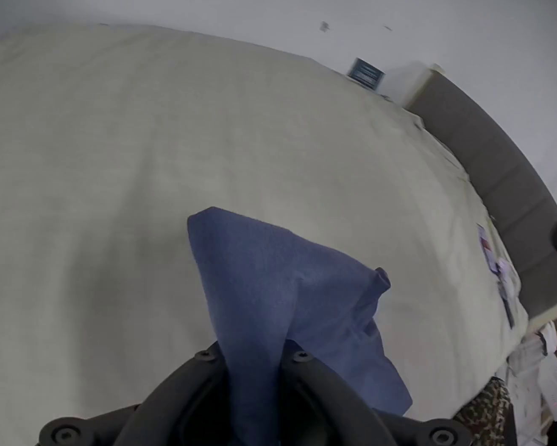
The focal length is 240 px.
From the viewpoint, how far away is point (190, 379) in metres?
0.07

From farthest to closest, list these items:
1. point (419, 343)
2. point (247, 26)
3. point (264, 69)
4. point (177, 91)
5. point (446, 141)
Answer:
point (446, 141) > point (247, 26) > point (264, 69) > point (177, 91) > point (419, 343)

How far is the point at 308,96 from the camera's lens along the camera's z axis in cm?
54.8

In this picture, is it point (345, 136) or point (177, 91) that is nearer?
point (177, 91)

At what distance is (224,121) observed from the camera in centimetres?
33.7

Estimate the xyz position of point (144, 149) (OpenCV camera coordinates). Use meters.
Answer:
(-0.155, -0.090, 0.246)

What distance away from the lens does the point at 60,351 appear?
0.365 ft

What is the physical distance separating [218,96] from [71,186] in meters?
0.29

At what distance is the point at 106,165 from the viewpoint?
0.21 metres

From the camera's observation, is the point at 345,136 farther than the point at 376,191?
Yes

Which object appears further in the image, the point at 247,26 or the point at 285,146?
the point at 247,26

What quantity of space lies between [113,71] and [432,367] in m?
0.72

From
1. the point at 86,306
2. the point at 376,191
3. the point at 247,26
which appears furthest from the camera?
the point at 247,26

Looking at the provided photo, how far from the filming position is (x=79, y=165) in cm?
19.8

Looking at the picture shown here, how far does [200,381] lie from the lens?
0.226 ft

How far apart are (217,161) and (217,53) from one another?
0.46m

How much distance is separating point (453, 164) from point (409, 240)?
2.250ft

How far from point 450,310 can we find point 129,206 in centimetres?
50.4

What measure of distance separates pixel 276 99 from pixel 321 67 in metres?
0.58

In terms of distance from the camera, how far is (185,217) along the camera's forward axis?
22.3 centimetres

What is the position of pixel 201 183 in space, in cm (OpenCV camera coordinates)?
(-8.5, -4.5, 25.5)

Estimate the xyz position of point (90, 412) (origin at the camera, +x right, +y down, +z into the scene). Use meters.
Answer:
(-0.133, 0.136, 0.098)

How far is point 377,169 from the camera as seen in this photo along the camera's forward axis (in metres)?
0.47
